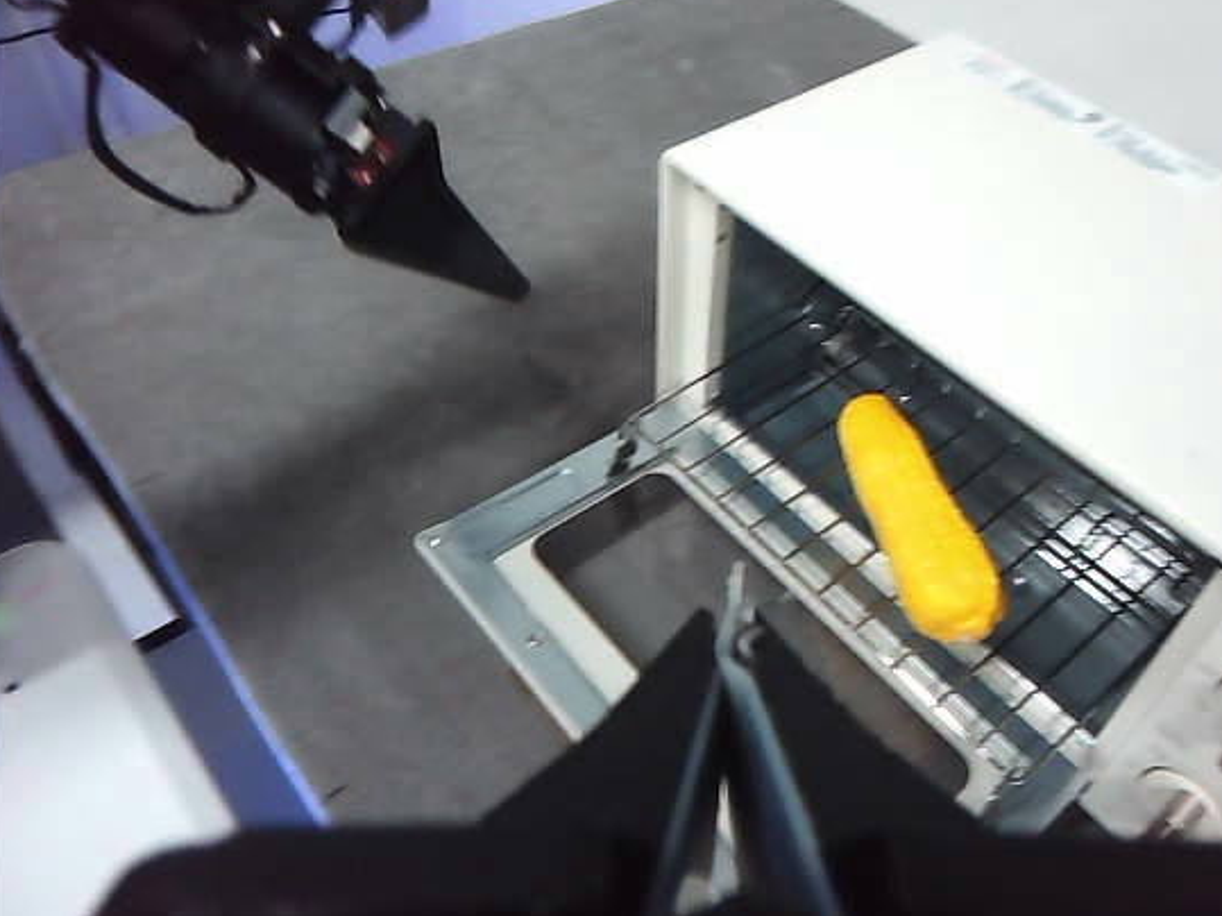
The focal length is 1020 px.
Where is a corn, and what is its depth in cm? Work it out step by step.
Pixel: (951, 592)
Edge pixels: (875, 535), (955, 502)
Size in pixels = sqrt((955 - 875)^2 + (535 - 502)^2) = 87 px
Physical size: about 3.7 cm
Distance = focal length * physical size / size in pixels = 1020 * 3.7 / 87 = 43.4 cm
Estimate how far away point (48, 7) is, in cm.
36.6
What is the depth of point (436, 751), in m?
0.475
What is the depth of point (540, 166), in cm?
79.2
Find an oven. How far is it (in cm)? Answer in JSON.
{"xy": [1168, 388], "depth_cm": 38.3}
